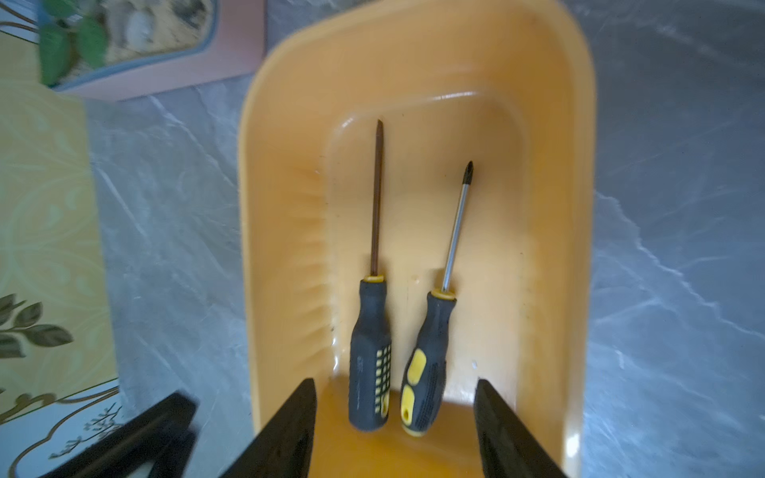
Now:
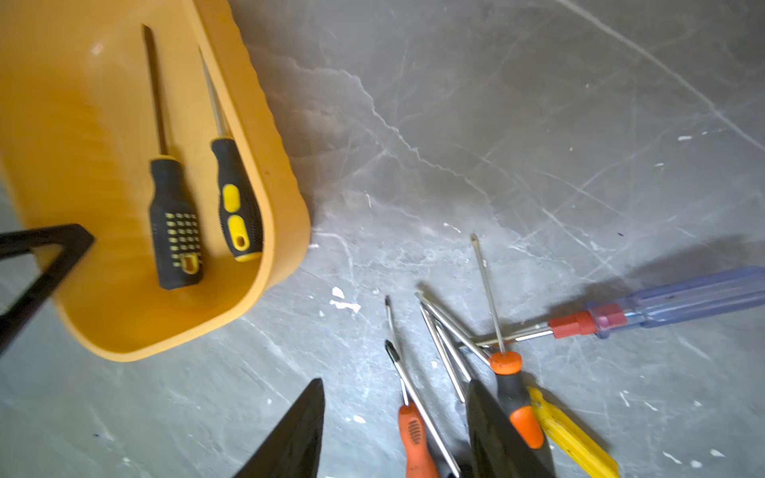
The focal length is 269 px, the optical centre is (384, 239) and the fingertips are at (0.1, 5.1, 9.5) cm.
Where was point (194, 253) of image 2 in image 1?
[387, 393]
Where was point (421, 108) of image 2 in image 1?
[727, 248]
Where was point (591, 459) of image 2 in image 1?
out of view
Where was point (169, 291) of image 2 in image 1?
[359, 432]
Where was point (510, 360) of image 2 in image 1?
out of view
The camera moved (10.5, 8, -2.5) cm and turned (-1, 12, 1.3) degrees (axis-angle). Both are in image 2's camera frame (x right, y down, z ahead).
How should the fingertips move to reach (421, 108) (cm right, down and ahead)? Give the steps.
In image 1: (727, 248)
Lens distortion: small
Without the rotation = (727, 248) rotated by (1, -12, -1.3) degrees = (609, 236)
Parallax in x = 609 - 421 = 188 px
Pixels from centre = 609 - 384 = 225 px
Depth = (focal length · move right - pixels from centre · move ahead) / parallax = (269 · 10.5 - 225 · (-2.5)) / 188 = (2824.5 - (-562.5)) / 188 = 3387 / 188 = 18.0 cm
Right of the camera ≈ 2.5 cm
Down from the camera ≈ -8.2 cm
From the fingertips = (right, down, depth) - fingertips = (2.5, -8.2, 18.0) - (0.1, 5.1, 9.5) = (2.4, -13.3, 8.5) cm
Between the fingers? no
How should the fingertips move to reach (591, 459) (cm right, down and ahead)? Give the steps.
In image 1: out of view, so can't triangulate
Depth by eye ≈ 16.3 cm
Right of the camera ≈ 12.6 cm
Down from the camera ≈ 12.5 cm
From the fingertips = (right, down, depth) - fingertips = (12.6, 12.5, 16.3) - (0.1, 5.1, 9.5) = (12.5, 7.4, 6.8) cm
Between the fingers? no
